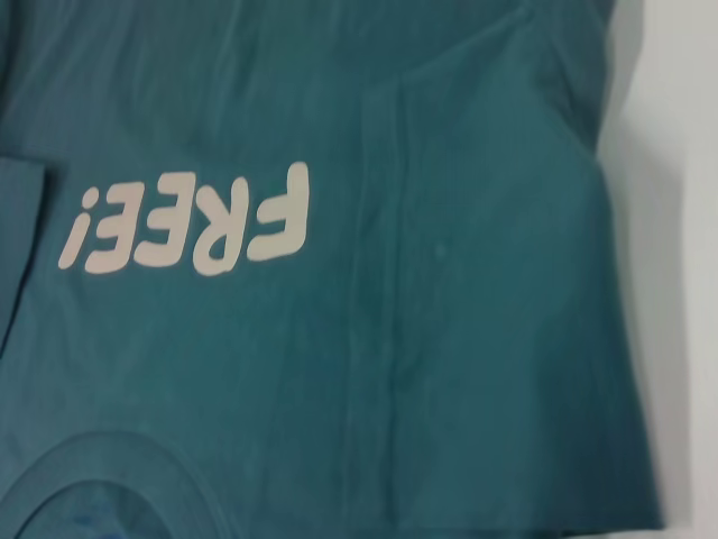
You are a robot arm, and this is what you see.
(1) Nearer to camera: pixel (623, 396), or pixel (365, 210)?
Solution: pixel (623, 396)
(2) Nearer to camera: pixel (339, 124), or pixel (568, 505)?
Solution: pixel (568, 505)
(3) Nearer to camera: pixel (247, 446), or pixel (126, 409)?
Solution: pixel (247, 446)
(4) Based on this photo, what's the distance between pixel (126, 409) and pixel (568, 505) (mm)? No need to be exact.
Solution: 221 millimetres
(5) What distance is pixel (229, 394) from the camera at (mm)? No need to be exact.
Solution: 311 millimetres
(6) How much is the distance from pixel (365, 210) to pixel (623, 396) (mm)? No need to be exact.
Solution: 136 millimetres
